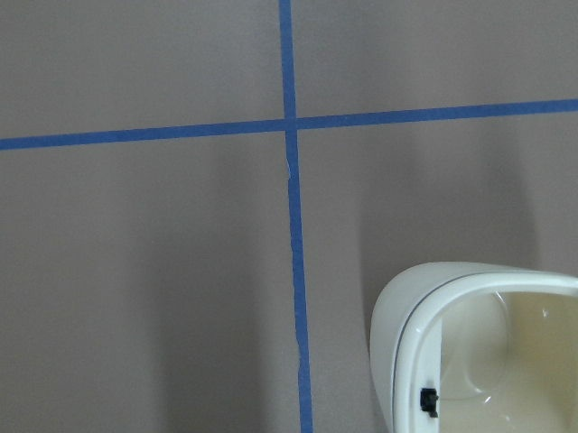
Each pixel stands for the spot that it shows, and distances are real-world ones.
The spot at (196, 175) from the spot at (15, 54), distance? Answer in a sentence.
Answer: The direct distance between the spot at (196, 175) and the spot at (15, 54) works out to 0.197 m.
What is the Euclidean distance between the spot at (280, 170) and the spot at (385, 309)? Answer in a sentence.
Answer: Taking depth into account, the spot at (280, 170) and the spot at (385, 309) are 0.144 m apart.
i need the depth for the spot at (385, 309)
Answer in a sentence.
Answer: The spot at (385, 309) has a depth from the camera of 0.286 m.
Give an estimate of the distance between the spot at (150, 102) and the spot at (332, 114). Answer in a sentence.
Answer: In the real scene, the spot at (150, 102) and the spot at (332, 114) are separated by 0.158 m, point to point.
